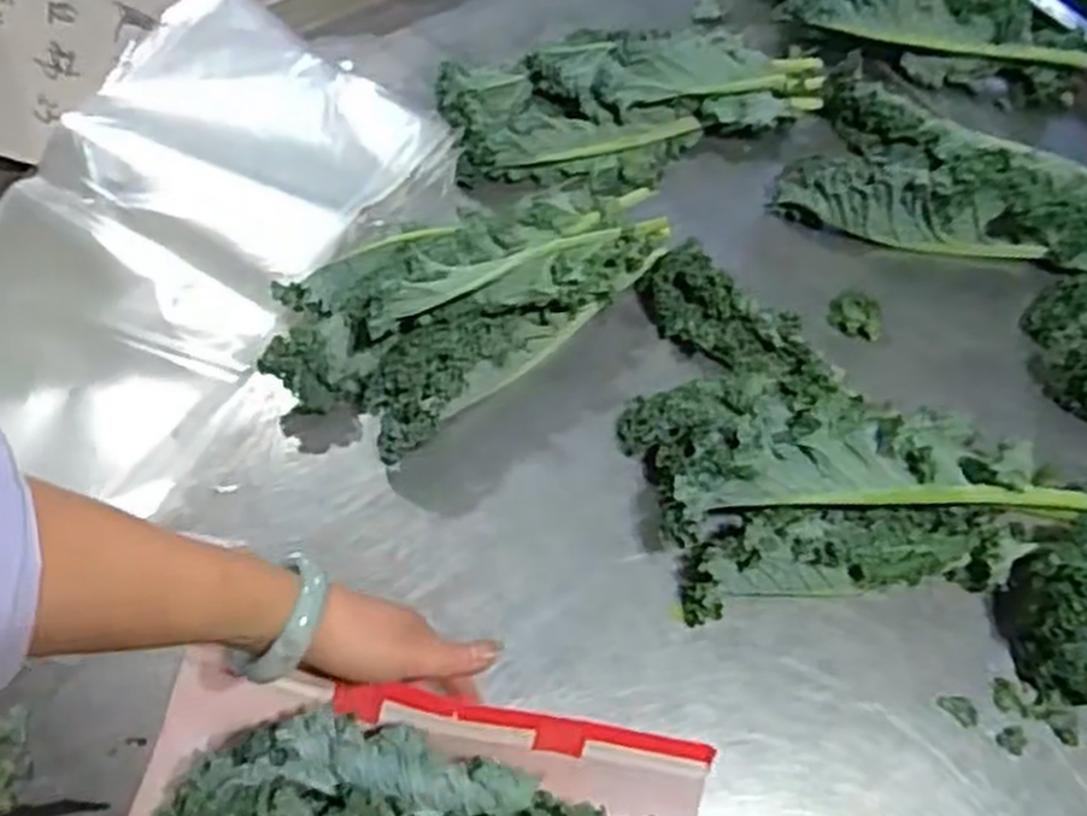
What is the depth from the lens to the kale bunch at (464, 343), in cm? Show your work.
Opposite edges: (314, 415), (643, 191)
Real size parallel to the image plane ~ 30.2 cm
Apparent size = sqrt((643 - 314)**2 + (415 - 191)**2) = 398 px
Focal length ~ 960 px
Distance = focal length * real size / apparent size = 960 * 30.2 / 398 = 72.8 cm
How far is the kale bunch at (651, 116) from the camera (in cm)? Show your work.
Opposite edges: (436, 107), (826, 83)
Real size parallel to the image plane ~ 34.9 cm
Apparent size = sqrt((826 - 436)**2 + (107 - 83)**2) = 391 px
Distance = focal length * real size / apparent size = 960 * 34.9 / 391 = 85.7 cm
